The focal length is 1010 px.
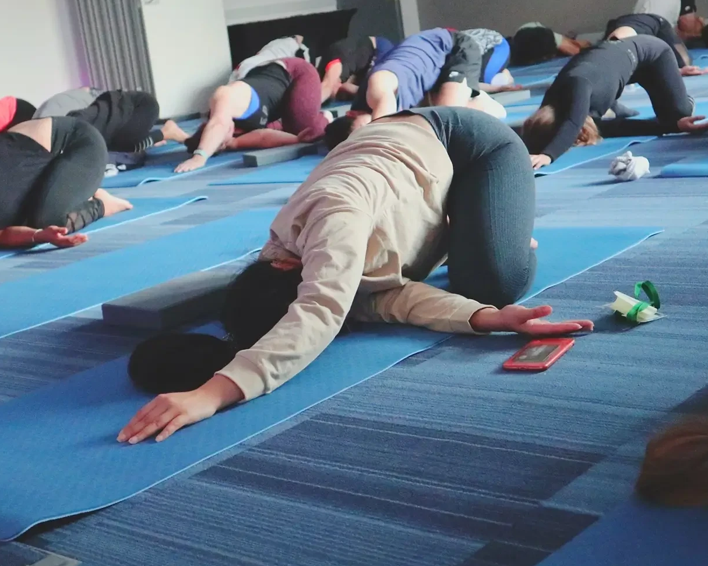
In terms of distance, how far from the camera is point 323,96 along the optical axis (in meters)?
8.07

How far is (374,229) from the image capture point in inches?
93.9

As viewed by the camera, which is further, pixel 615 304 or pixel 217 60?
pixel 217 60

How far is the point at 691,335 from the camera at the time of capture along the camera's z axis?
88.6 inches

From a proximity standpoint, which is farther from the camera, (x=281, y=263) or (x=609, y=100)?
(x=609, y=100)

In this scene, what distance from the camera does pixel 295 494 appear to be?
5.76ft

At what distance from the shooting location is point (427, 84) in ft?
18.8

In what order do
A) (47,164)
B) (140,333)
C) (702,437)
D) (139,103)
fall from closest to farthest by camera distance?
(702,437) < (140,333) < (47,164) < (139,103)

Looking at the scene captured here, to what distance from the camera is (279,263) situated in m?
2.34

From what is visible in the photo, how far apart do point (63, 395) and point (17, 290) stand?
1.32 metres

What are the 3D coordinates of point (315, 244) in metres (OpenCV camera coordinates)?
(-0.08, -0.08, 2.19)

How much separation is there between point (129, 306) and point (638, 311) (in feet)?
4.70

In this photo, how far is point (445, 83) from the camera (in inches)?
226

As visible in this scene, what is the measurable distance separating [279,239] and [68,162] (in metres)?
2.20

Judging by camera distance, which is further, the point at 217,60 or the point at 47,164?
the point at 217,60

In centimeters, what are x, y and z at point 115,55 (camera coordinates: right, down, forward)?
(-215, -205, 905)

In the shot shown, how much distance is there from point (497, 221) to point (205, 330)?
859mm

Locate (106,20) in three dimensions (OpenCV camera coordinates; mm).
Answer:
(-2206, -2344, 8961)

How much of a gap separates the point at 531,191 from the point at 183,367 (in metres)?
1.05

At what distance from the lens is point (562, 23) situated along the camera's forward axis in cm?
1140

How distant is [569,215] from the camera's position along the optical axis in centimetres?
368

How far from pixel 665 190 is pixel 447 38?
8.11 feet

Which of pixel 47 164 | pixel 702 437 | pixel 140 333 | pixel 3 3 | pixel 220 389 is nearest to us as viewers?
pixel 702 437
